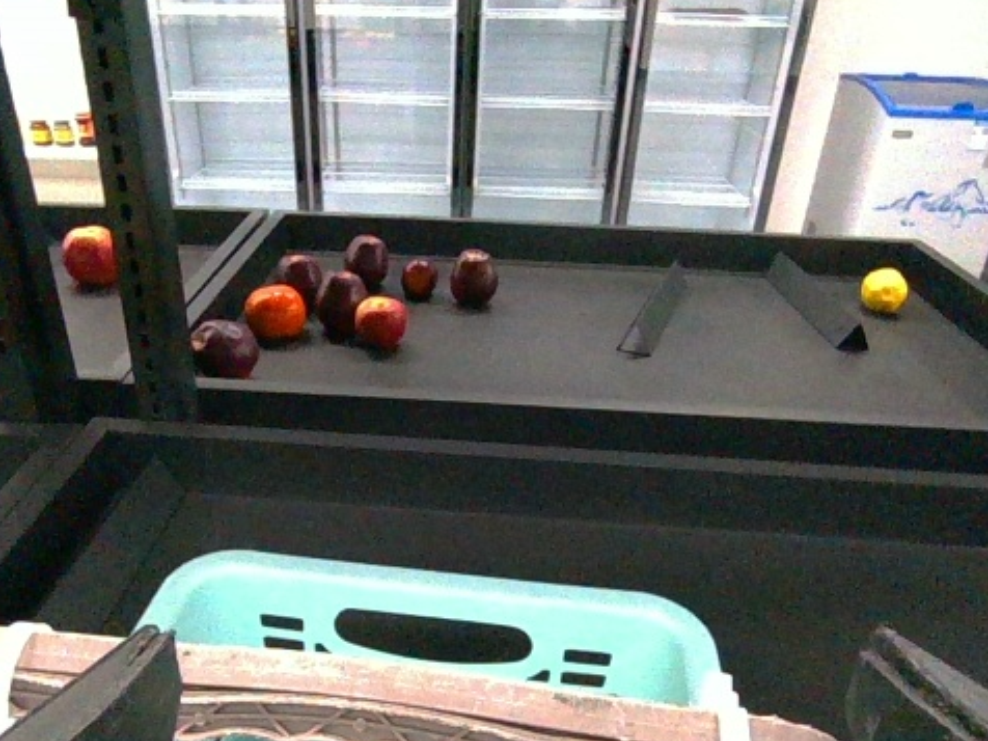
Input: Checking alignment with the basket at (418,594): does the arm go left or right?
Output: Left, no doubt.
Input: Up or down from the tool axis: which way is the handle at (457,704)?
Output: For pointing at the handle at (457,704), the required vertical shift in the gripper's frame is down.
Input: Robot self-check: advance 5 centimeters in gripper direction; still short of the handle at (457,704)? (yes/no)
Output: yes
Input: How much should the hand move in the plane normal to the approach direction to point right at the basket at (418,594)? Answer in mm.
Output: Move the gripper 18 millimeters to the left and 208 millimeters down.
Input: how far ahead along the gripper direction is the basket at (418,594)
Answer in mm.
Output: 277 millimeters.
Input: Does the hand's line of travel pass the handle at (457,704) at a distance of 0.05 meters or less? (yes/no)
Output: no
